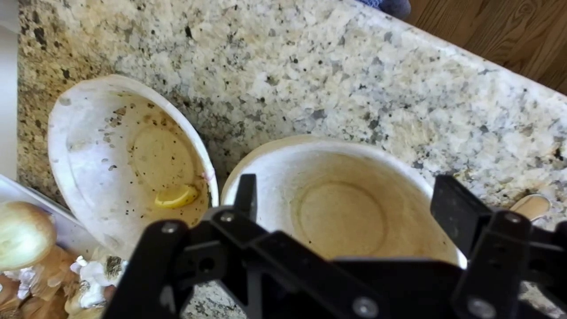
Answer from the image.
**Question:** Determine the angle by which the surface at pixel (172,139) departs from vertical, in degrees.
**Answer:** 86 degrees

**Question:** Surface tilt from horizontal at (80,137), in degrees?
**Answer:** 64 degrees

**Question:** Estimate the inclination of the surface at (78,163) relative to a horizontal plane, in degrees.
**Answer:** 62 degrees

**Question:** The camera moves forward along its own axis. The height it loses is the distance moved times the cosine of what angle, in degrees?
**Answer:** 28 degrees

